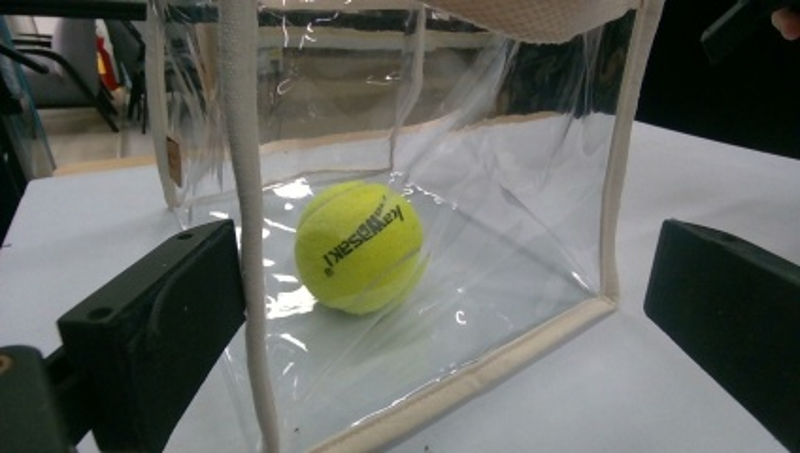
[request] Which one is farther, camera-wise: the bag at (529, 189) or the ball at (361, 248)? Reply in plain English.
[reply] It would be the bag.
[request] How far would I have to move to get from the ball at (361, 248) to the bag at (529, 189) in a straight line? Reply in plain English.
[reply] Around 10.1 inches.
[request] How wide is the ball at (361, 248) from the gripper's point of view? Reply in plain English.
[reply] Approximately 2.4 inches.
